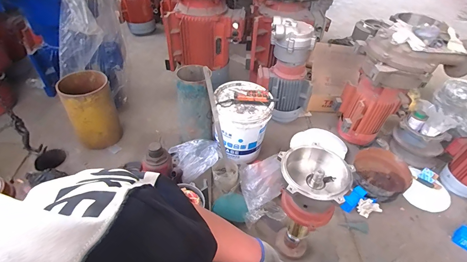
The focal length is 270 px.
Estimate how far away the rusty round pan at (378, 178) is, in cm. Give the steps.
Endpoints: (354, 176), (412, 176)
Physical size ≈ 27.2 cm
Size in the image = 412 − 354 = 58 px
Depth = focal length × physical size / size in the image = 270 × 27.2 / 58 = 126.6 cm
